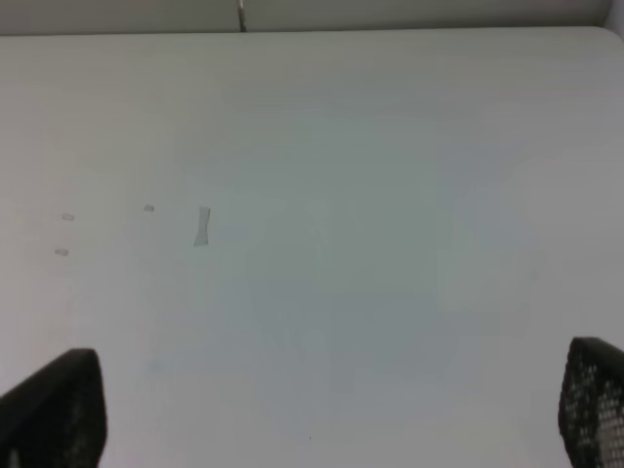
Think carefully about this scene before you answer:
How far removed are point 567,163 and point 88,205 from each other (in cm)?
43.6

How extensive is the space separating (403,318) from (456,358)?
0.048 meters

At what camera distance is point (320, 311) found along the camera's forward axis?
17.52 inches

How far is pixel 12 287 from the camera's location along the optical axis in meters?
0.463

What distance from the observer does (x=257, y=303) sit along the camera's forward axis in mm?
450

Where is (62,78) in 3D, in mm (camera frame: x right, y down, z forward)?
(-273, -170, 652)

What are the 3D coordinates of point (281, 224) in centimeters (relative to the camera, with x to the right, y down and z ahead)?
(-2.8, -0.9, 50.5)

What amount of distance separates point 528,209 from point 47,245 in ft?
1.332

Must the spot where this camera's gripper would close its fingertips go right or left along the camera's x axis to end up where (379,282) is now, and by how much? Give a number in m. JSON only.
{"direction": "right", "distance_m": 0.049}

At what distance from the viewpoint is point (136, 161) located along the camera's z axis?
55.9cm

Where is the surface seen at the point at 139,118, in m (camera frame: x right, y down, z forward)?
(-0.176, -0.118, 0.604)

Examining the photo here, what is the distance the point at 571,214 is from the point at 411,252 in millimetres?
147

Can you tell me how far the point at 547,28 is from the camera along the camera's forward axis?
0.715m

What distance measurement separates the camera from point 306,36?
2.336ft

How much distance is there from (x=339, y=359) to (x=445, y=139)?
0.870 feet

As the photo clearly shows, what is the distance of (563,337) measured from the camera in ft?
1.406

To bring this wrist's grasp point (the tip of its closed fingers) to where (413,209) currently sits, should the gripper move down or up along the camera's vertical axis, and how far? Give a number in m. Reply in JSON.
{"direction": "up", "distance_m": 0.052}

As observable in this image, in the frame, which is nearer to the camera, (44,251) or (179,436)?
(179,436)

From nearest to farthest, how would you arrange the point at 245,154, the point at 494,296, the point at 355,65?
the point at 494,296 → the point at 245,154 → the point at 355,65

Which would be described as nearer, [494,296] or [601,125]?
[494,296]

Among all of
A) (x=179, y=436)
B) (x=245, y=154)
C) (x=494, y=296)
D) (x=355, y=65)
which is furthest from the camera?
(x=355, y=65)

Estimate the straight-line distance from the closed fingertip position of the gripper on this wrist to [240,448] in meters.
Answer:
0.281

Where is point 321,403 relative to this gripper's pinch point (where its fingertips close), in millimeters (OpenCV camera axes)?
(2, 82, 276)

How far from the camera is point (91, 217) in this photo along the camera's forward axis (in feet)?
1.677

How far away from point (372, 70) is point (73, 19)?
1.226 feet

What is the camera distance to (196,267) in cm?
47.4
